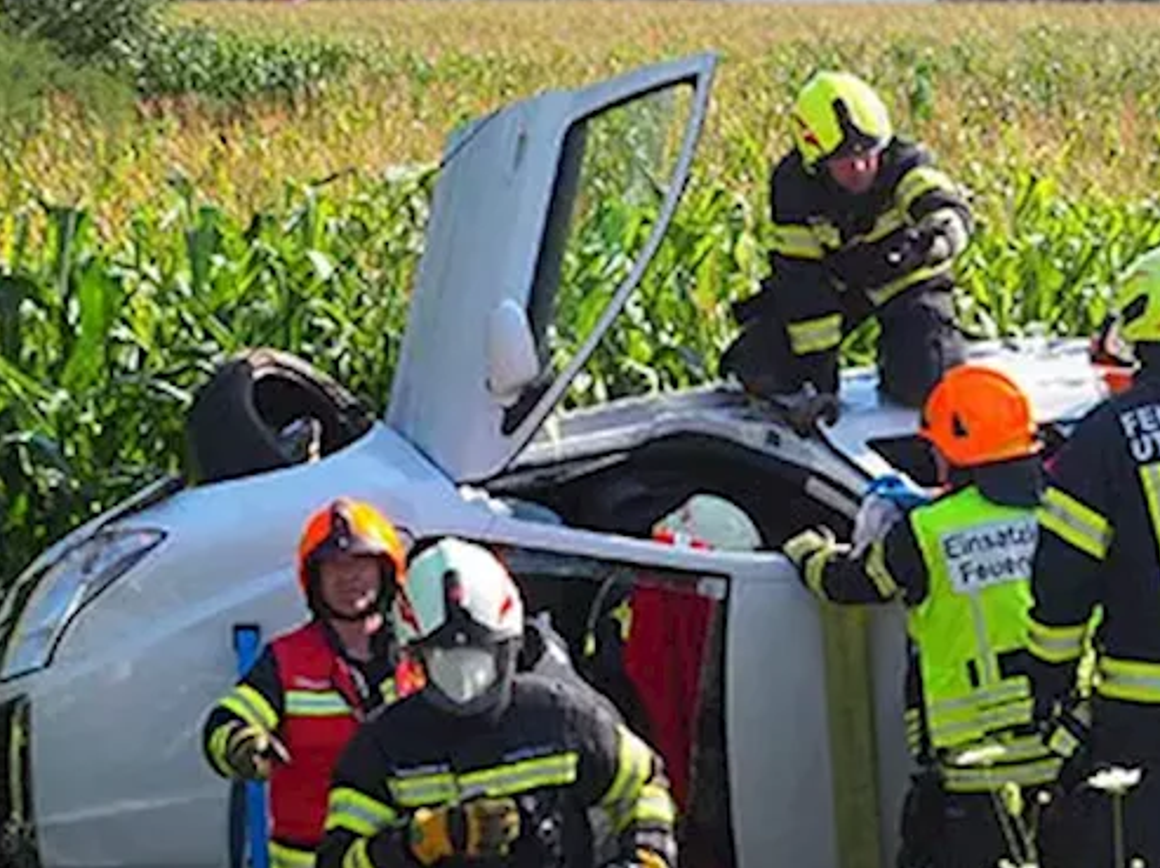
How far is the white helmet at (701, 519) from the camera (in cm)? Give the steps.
Edge pixels: (654, 529), (762, 538)
Real size ≈ 25.9 cm
Size in the image = √((762 − 654)² + (538 − 529)²) = 108 px
Focal length ≈ 2560 px
Distance from the camera = focal length × real size ÷ size in the image = 2560 × 25.9 ÷ 108 = 613.9 cm
